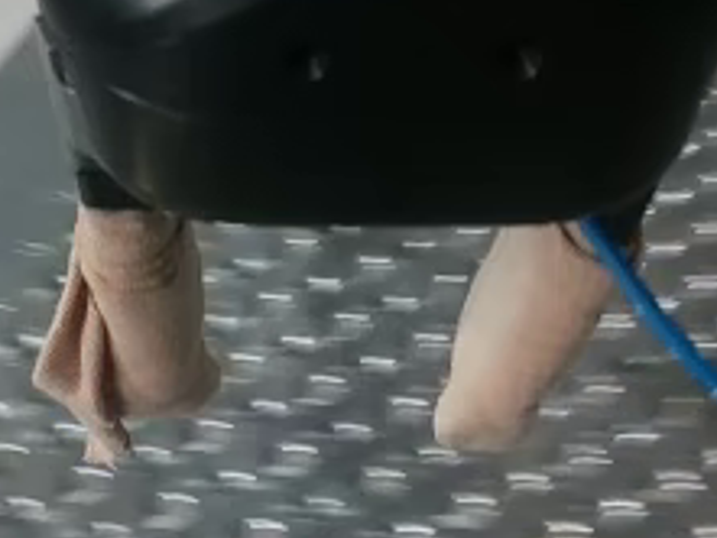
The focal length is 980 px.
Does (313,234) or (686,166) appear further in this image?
(686,166)

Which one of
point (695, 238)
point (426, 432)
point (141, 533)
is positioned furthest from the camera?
point (695, 238)

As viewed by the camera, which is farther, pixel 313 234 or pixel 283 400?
pixel 313 234

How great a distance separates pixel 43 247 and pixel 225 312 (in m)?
0.053

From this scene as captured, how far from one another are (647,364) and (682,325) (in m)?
0.016

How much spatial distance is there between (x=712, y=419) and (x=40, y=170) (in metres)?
0.185

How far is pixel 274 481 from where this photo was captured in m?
0.213

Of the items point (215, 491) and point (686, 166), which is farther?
point (686, 166)

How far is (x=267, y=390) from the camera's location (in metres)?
0.229

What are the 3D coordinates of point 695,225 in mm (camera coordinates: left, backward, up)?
(-90, -273, 11)

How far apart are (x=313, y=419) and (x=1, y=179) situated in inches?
4.55

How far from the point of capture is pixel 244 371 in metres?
0.232

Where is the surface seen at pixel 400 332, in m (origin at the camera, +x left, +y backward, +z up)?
(-0.010, -0.243, -0.016)

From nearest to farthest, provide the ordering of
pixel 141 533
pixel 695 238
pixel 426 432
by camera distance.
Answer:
pixel 141 533
pixel 426 432
pixel 695 238

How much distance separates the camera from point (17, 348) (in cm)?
23.1

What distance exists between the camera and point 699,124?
0.984 ft

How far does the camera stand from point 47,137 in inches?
11.07

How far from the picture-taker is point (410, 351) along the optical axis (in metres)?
0.239

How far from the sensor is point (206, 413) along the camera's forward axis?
0.223 meters

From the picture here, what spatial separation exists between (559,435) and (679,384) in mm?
34

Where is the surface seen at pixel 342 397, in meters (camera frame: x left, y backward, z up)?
(0.004, -0.229, -0.030)

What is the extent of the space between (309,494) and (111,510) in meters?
0.043

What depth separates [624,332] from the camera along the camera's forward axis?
24.7cm
